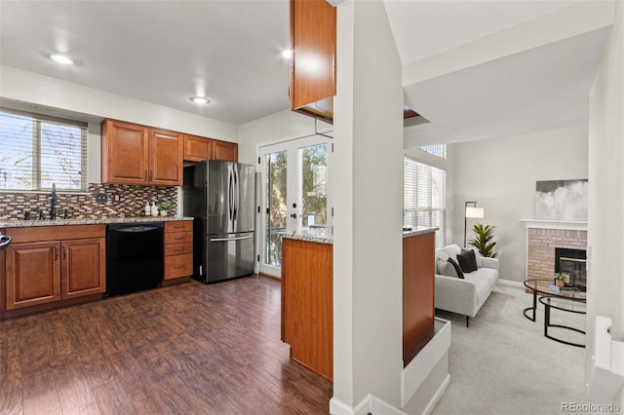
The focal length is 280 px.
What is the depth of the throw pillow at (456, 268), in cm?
355.8
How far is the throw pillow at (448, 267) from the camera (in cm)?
356.1
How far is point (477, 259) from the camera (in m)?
4.762
